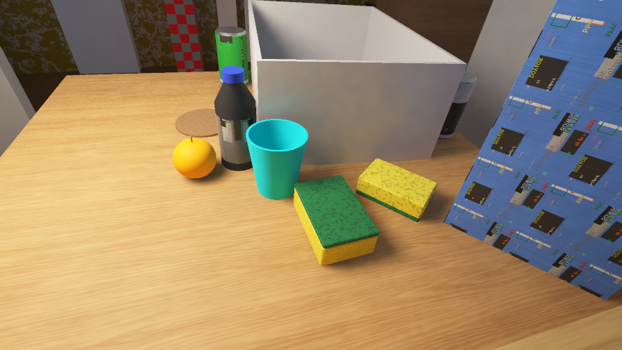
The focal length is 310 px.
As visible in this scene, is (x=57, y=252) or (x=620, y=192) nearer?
(x=620, y=192)

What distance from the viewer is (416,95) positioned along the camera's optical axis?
18.05 inches

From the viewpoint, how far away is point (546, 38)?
0.270 meters

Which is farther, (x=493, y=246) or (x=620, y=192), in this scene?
(x=493, y=246)

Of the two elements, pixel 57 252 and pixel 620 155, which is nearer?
pixel 620 155

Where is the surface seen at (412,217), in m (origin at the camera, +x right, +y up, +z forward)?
(0.140, -0.058, 0.422)

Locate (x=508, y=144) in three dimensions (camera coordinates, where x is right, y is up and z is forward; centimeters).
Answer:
(21.3, 3.3, 32.9)

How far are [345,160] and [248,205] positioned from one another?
0.183 meters

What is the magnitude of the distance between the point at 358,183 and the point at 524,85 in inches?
8.92

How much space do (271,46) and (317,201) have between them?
1.706ft

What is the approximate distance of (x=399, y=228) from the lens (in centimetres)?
41.1

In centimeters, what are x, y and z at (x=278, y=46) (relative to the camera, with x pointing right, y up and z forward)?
(-8.2, 31.8, 75.5)

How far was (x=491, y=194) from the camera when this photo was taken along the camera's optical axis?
1.200ft

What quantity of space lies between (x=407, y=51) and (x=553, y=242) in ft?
1.329

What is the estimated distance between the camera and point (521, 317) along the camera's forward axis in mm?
324

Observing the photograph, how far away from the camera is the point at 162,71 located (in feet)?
8.108

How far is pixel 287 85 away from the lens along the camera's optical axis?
411mm

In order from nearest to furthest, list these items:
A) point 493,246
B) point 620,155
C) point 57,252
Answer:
point 620,155 < point 57,252 < point 493,246

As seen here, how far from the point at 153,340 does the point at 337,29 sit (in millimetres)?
730

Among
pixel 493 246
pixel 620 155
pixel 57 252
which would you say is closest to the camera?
pixel 620 155

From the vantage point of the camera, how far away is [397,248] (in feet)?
1.258

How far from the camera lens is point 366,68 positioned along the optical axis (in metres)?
0.417

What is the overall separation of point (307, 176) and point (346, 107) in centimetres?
12.1
